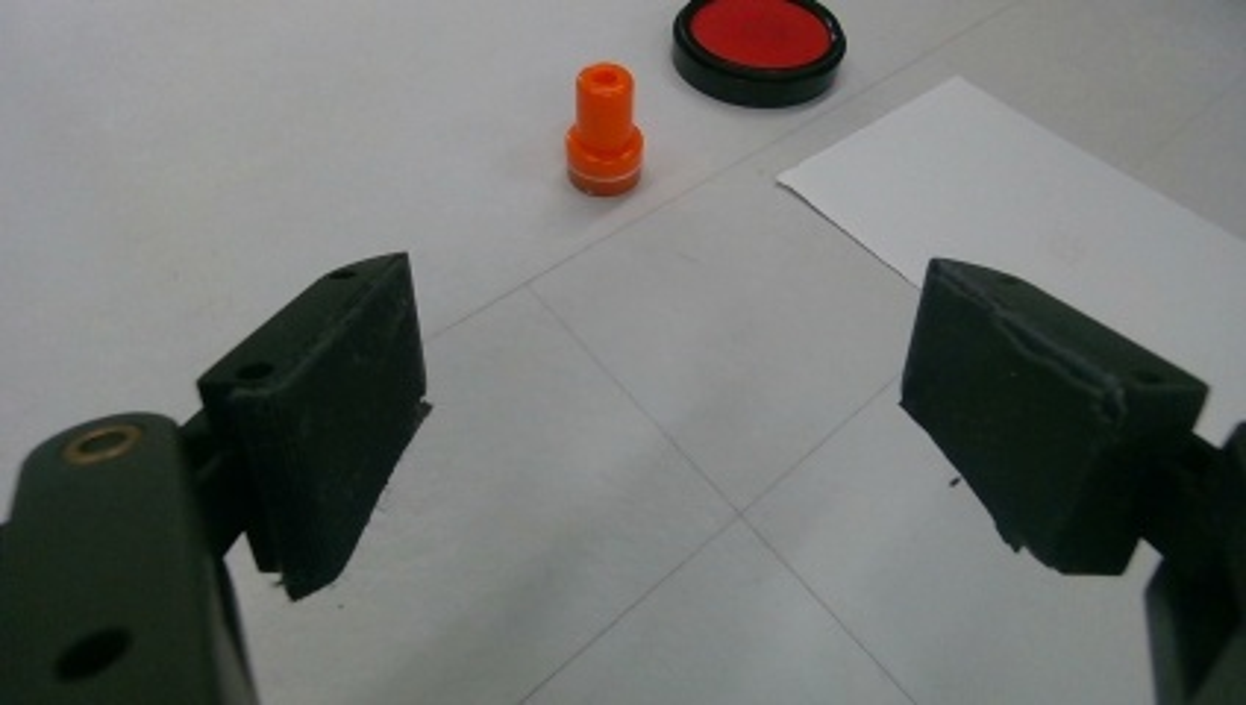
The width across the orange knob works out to 2.3 centimeters.
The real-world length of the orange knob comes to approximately 4.0 centimeters.
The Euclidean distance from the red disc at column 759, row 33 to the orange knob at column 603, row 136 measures 9.8 centimeters.
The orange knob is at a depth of 20.1 centimeters.
